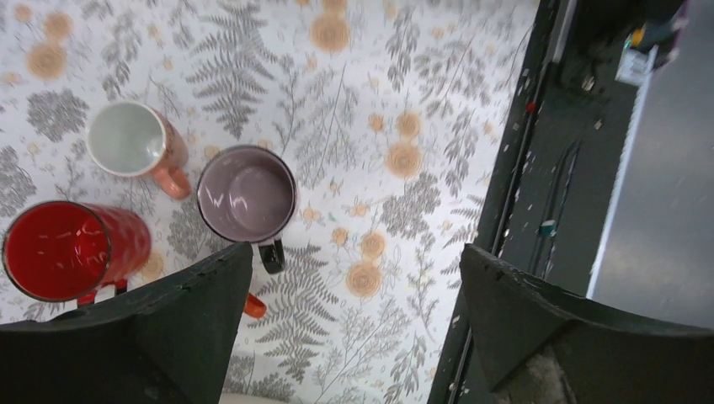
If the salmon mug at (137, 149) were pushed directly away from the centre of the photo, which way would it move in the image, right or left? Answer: Left
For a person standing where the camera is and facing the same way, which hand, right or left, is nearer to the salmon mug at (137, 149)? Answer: Left
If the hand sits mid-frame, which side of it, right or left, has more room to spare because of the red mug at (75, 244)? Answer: Right
